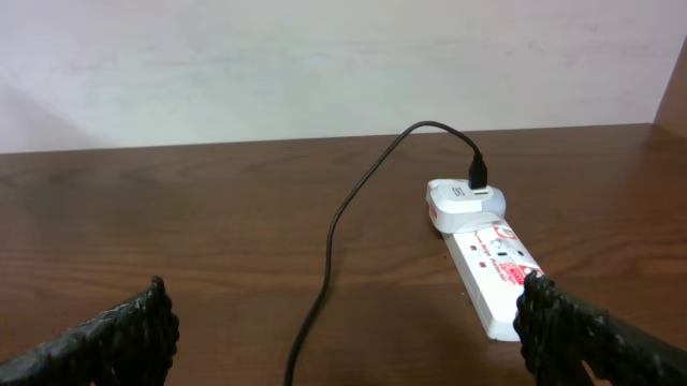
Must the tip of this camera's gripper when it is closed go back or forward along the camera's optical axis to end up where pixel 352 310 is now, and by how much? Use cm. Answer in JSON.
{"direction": "forward", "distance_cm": 20.0}

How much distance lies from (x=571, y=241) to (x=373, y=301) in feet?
0.721

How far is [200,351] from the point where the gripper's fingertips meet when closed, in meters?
0.222

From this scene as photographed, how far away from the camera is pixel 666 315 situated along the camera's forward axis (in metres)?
0.274

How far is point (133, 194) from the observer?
1.574ft

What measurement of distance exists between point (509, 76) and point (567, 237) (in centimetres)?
31.8

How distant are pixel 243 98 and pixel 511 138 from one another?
1.478 ft

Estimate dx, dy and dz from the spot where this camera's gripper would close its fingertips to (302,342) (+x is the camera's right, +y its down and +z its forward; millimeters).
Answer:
(-29, 83, 175)

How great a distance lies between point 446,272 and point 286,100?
388 millimetres

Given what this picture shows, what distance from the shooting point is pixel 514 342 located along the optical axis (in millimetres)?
260

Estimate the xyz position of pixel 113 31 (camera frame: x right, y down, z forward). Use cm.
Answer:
(-34.2, -24.1, 51.9)

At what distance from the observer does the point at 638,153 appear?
1.682 ft

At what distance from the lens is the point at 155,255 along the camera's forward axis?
0.366 m

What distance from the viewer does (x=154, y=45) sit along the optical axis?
529 mm

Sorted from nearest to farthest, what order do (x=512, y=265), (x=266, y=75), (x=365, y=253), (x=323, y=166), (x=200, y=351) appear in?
(x=200, y=351), (x=512, y=265), (x=365, y=253), (x=323, y=166), (x=266, y=75)

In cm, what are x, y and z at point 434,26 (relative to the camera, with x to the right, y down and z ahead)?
(14.3, -25.1, 52.6)

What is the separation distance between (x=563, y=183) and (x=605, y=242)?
120mm

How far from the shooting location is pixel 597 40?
0.542 m

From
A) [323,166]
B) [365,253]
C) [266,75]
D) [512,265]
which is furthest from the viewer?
[266,75]

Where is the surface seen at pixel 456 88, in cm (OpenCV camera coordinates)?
(19.3, -17.1, 57.5)

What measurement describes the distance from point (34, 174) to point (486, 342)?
0.677 metres

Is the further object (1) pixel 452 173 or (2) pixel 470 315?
(1) pixel 452 173

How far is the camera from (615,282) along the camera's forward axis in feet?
0.998

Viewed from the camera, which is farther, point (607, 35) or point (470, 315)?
point (607, 35)

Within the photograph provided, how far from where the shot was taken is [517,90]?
579 mm

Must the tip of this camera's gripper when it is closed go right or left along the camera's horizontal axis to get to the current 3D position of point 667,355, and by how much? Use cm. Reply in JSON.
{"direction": "right", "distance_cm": 5.5}

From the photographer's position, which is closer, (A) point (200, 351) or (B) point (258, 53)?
(A) point (200, 351)
